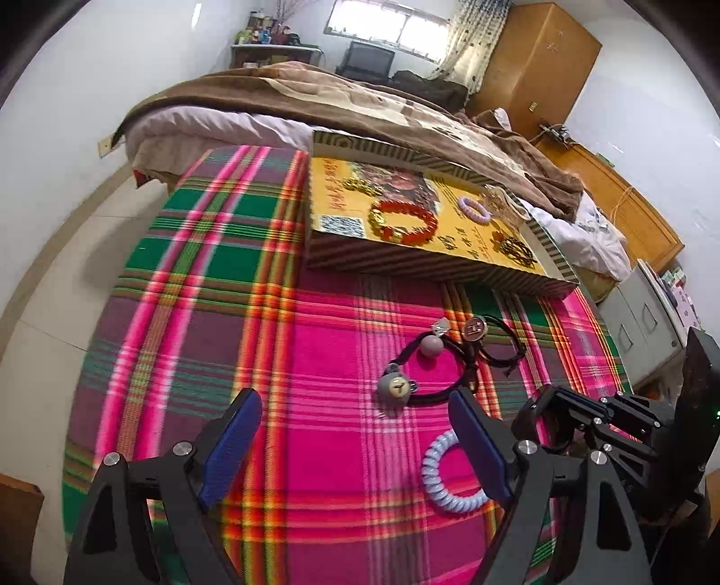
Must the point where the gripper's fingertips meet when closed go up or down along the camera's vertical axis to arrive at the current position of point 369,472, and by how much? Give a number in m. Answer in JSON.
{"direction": "down", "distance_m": 0.046}

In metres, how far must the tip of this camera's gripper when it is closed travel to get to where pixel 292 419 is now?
0.038

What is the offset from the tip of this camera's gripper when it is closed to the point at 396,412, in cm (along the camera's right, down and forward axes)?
(2.3, 2.1, 2.0)

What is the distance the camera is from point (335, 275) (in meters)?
0.200

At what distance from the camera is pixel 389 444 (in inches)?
5.41

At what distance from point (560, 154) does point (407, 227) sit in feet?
6.959

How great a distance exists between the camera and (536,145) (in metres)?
1.547

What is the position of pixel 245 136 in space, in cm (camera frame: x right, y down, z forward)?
(-24.5, -39.1, 47.9)

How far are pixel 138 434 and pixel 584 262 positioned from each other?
1165 mm

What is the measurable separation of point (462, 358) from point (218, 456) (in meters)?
0.167

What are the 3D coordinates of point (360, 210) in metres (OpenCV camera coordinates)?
(0.004, -0.101, 0.256)

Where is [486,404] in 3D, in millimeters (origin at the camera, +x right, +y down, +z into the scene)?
(90, 62, 170)

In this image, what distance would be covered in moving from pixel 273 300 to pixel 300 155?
24.6cm

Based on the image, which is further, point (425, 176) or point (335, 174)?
point (425, 176)

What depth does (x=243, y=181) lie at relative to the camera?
0.247 meters

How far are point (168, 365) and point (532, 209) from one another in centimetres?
91.0

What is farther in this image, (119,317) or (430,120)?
(430,120)

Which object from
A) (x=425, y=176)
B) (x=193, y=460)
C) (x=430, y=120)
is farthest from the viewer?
(x=430, y=120)

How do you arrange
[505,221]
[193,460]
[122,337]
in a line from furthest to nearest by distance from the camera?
1. [505,221]
2. [122,337]
3. [193,460]

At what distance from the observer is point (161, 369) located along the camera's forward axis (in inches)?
4.86

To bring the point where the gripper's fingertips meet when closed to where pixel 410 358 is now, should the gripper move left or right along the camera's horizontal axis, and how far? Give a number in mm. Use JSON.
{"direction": "right", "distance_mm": 35}

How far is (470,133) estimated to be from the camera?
1135 millimetres

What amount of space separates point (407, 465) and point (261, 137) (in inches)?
25.00

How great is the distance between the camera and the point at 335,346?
166 mm

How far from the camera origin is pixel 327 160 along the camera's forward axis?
314 millimetres

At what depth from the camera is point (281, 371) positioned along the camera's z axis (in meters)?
0.146

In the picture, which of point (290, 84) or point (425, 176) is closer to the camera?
point (425, 176)
